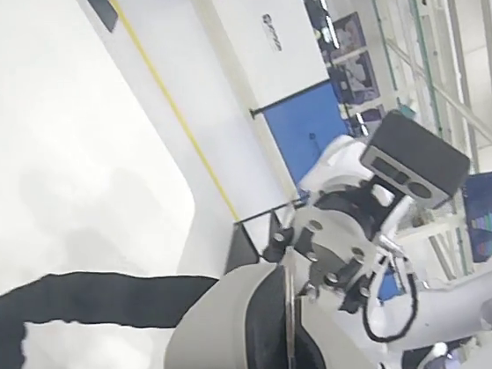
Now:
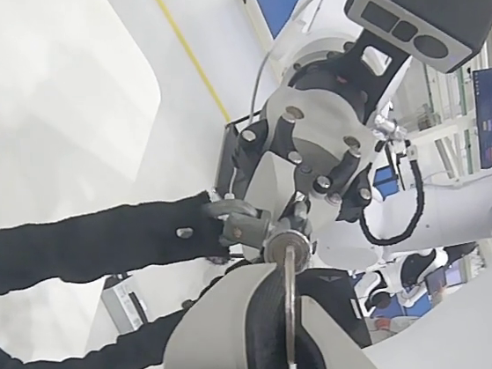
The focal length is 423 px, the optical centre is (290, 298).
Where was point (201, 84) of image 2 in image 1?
[214, 185]
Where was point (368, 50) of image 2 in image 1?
[376, 187]
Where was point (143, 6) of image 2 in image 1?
[167, 121]
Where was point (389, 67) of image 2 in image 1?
[392, 201]
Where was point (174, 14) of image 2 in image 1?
[193, 127]
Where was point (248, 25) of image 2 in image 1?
[256, 137]
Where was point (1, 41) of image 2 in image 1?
[83, 170]
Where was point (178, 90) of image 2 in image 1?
[193, 191]
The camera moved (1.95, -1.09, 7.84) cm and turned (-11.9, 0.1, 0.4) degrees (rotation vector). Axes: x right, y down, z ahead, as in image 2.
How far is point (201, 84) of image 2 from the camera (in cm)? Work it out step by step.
Same point in image 1: (214, 185)
Lens distortion: small
Without the rotation = (214, 185) rotated by (11.9, -0.1, -0.4) degrees = (206, 84)
Parallax in x = 206 - 201 = 5 px, too small to triangulate
Depth by eye ≈ 274.7 cm
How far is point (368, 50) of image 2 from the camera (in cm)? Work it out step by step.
Same point in image 1: (376, 187)
Lens distortion: too large to triangulate
Depth by eye ≈ 27.3 cm
